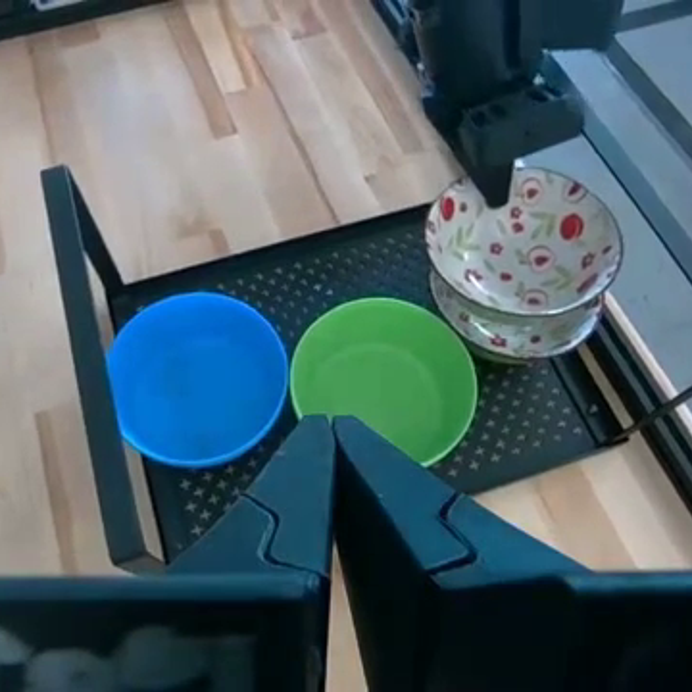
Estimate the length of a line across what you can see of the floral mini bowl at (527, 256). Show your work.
Actual size ≈ 12.2 cm
Edges: (427, 241), (621, 241)
Size in pixels = 621 − 427 = 194 px
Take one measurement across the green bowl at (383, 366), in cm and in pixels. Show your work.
Actual size ≈ 12.0 cm
Edges: (302, 338), (473, 406)
Size in pixels = √((473 − 302)² + (406 − 338)²) = 184 px
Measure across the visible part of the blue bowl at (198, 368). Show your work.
Actual size ≈ 11.5 cm
Edges: (186, 295), (215, 464)
Size in pixels = √((215 − 186)² + (464 − 295)²) = 171 px
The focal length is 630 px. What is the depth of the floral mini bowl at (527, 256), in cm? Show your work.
Distance from the camera = focal length × actual size ÷ size in pixels = 630 × 12.2 ÷ 194 = 39.6 cm
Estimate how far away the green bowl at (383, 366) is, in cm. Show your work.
Distance from the camera = focal length × actual size ÷ size in pixels = 630 × 12.0 ÷ 184 = 41.1 cm
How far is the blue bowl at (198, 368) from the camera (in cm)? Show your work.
Distance from the camera = focal length × actual size ÷ size in pixels = 630 × 11.5 ÷ 171 = 42.4 cm
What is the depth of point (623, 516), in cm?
41.2
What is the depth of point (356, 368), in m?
0.451
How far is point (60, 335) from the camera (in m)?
0.479
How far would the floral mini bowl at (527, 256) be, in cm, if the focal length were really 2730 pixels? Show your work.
Distance from the camera = focal length × actual size ÷ size in pixels = 2730 × 12.2 ÷ 194 = 171.7 cm
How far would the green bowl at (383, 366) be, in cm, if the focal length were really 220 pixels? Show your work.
Distance from the camera = focal length × actual size ÷ size in pixels = 220 × 12.0 ÷ 184 = 14.3 cm
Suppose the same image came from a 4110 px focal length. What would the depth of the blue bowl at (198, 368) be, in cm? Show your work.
Distance from the camera = focal length × actual size ÷ size in pixels = 4110 × 11.5 ÷ 171 = 276.4 cm
